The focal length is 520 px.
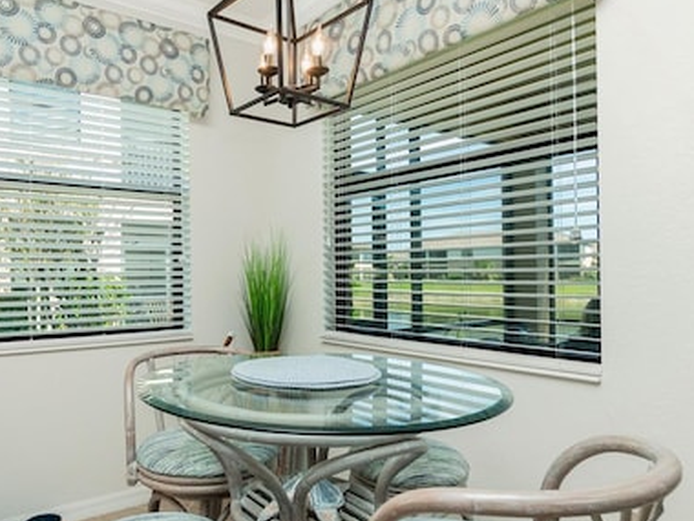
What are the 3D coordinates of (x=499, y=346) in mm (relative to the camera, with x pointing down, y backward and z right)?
(350, -2219, 589)

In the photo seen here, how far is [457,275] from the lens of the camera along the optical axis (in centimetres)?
236

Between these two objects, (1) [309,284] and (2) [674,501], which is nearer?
(2) [674,501]

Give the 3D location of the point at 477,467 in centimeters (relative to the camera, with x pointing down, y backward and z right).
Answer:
(85, -223, 52)

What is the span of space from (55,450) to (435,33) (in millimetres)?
2617

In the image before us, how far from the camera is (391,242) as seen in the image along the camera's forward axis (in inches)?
104

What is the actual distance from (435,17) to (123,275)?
1.95m

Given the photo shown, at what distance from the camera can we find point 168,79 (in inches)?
109

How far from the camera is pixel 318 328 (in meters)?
2.96

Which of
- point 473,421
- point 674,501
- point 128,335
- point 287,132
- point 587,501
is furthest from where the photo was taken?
point 287,132

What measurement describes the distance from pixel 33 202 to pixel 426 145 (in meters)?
1.90

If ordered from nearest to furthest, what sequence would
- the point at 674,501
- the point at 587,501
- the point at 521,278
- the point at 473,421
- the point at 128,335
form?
the point at 587,501 → the point at 473,421 → the point at 674,501 → the point at 521,278 → the point at 128,335

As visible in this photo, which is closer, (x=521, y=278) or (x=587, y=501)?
(x=587, y=501)

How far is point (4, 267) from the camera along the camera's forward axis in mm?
2214

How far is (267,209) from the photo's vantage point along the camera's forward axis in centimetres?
327

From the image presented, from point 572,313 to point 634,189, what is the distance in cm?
46

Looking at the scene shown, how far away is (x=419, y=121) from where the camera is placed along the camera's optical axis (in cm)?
254

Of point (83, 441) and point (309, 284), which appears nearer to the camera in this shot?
point (83, 441)

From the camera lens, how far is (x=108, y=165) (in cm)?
261

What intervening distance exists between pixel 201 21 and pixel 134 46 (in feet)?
1.59

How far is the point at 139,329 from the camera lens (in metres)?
2.73

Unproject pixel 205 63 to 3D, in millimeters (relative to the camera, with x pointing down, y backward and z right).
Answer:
(-1145, -2943, -834)

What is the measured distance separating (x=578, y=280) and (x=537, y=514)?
1381 mm
